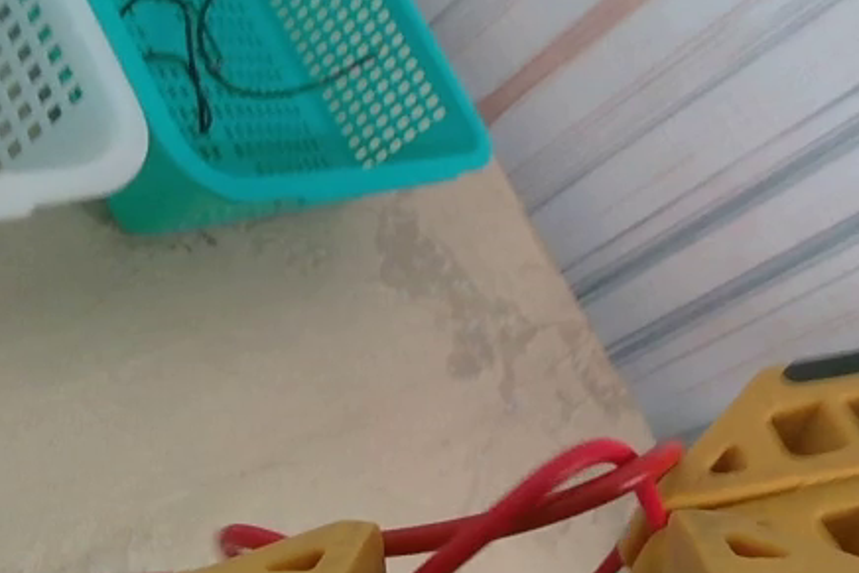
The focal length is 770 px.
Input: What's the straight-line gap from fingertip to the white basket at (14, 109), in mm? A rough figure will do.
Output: 340 millimeters
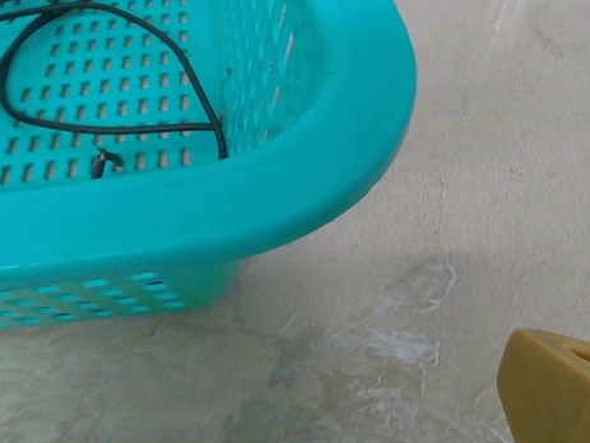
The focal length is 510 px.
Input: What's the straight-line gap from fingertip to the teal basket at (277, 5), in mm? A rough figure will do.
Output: 74 millimeters
